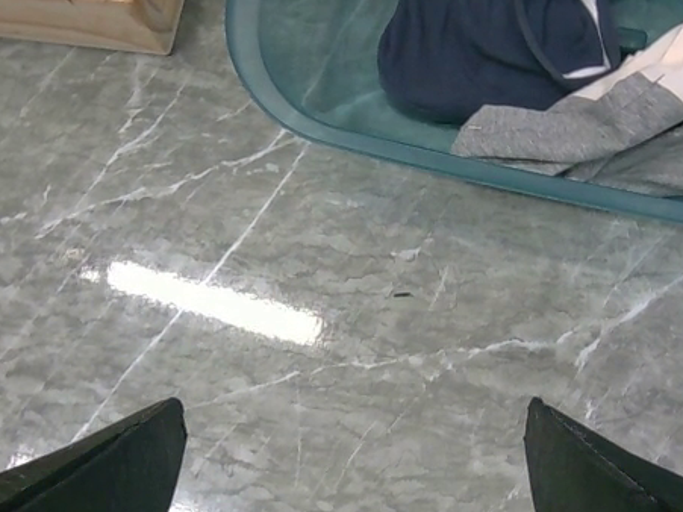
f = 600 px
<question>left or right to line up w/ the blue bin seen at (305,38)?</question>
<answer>left</answer>
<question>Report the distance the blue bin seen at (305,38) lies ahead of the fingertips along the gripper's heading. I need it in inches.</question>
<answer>12.9</answer>
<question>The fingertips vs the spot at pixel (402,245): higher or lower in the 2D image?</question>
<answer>lower</answer>
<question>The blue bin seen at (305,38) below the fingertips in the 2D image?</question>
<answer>no</answer>
